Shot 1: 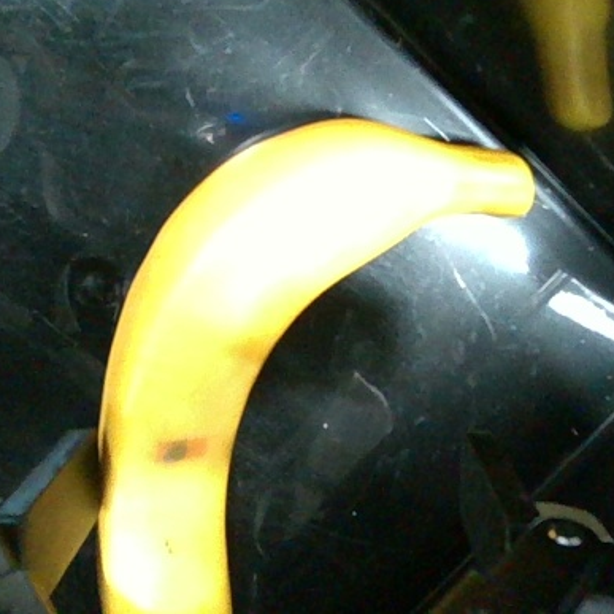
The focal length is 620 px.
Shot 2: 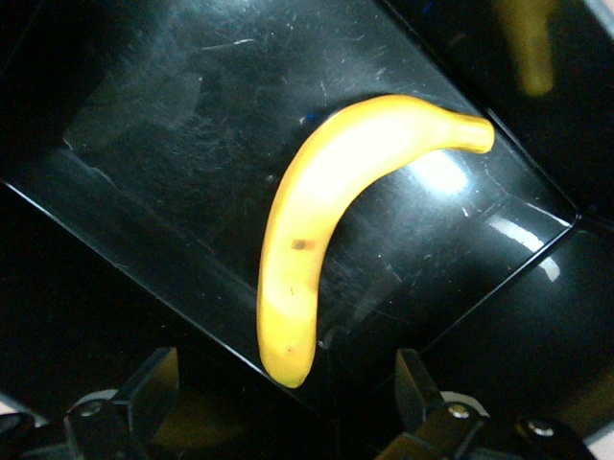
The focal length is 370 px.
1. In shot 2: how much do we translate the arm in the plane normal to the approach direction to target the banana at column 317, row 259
About 1.4 centimetres right and 4.7 centimetres up.
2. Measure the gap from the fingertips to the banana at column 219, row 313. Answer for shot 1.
5.3 centimetres, roughly.
